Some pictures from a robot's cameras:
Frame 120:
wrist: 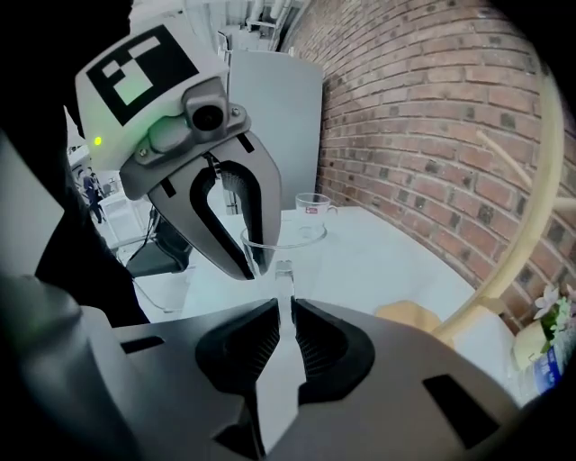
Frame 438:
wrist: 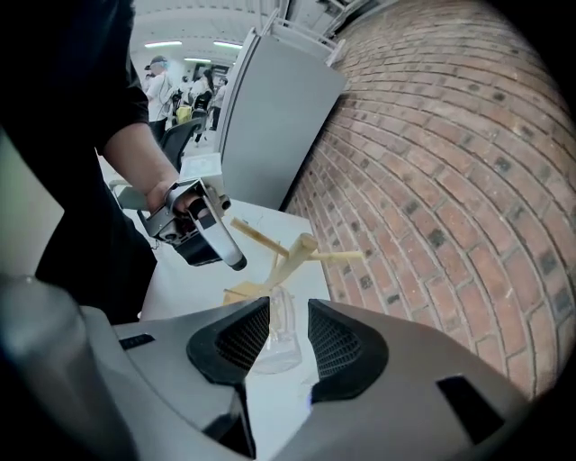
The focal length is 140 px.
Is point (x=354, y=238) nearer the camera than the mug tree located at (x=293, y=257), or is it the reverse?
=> mug tree located at (x=293, y=257)
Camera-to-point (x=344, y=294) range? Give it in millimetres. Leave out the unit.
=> 445
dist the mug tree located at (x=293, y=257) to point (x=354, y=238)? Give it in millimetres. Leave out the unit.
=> 397
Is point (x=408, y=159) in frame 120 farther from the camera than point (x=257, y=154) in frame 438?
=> no
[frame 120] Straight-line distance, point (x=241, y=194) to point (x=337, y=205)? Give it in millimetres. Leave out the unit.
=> 720
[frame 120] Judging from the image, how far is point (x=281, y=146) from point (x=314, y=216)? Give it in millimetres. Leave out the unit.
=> 557
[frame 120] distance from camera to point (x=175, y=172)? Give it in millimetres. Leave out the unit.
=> 92
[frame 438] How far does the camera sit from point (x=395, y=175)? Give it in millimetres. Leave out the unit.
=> 335
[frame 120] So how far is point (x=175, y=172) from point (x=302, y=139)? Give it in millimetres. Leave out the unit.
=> 755
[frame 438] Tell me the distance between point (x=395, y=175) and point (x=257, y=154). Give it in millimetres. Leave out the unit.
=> 724
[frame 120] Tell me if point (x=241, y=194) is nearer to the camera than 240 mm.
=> yes
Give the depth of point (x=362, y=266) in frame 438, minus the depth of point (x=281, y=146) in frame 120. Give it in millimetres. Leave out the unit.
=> -244
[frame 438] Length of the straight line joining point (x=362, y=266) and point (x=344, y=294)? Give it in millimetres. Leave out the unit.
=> 126
